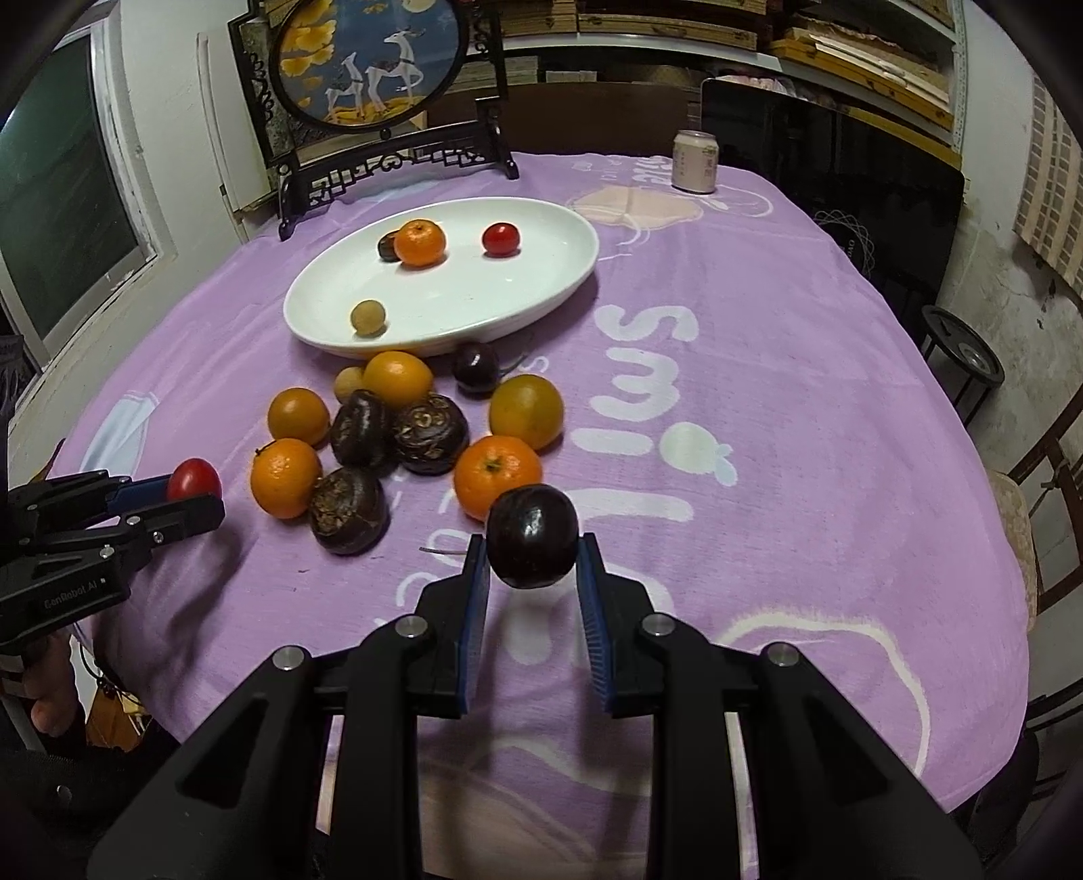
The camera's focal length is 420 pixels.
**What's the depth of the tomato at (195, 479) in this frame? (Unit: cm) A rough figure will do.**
~15 cm

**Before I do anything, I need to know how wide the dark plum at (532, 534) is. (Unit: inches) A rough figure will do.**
~1 in

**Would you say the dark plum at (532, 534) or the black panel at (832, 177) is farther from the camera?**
The black panel

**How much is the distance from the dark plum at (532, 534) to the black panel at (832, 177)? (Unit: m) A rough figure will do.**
~2.72 m

